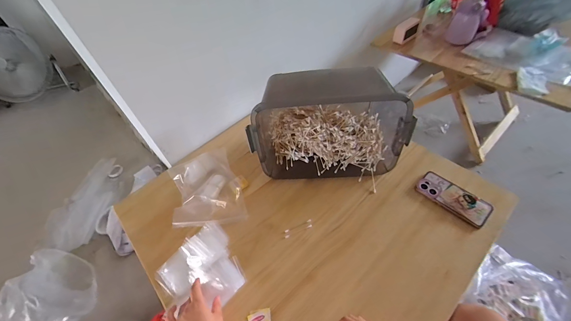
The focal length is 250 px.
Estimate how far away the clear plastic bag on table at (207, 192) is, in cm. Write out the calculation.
Endpoints: (173, 212), (247, 212)
Actual size ≈ 21.0 cm
Apparent size = 247 − 173 = 74 px
Distance = focal length × actual size / apparent size = 250 × 21.0 / 74 = 70.9 cm
